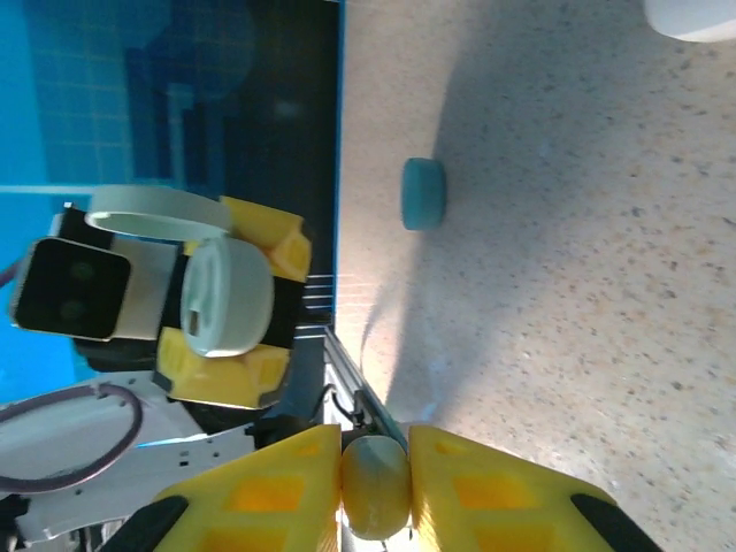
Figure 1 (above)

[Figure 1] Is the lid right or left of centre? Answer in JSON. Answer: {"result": "left"}
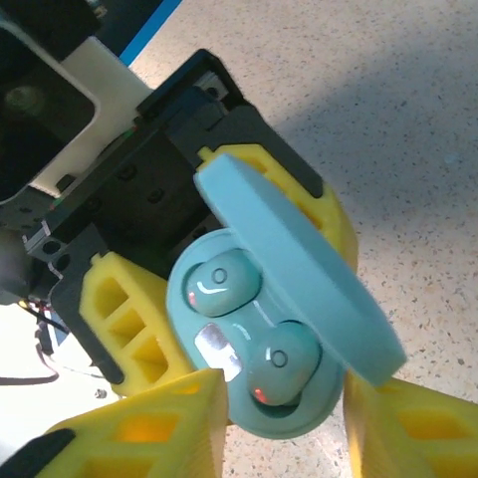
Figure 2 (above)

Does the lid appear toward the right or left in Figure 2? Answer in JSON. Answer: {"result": "right"}
